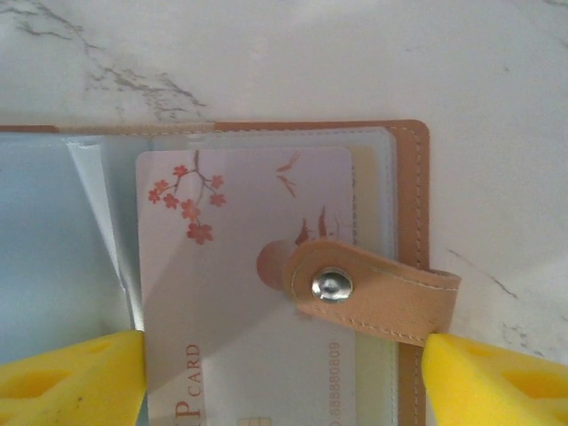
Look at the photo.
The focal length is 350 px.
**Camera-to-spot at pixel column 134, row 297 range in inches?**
3.6 in

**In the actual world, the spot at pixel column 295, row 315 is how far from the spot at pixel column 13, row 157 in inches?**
3.1 in

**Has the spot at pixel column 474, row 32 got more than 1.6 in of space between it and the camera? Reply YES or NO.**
YES

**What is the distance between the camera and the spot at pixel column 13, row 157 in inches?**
3.3 in

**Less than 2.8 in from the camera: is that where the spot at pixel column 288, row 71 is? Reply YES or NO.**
NO

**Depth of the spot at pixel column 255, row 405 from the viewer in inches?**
3.6 in

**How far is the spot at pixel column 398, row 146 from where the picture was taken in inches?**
3.9 in

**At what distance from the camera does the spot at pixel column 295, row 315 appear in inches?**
3.6 in

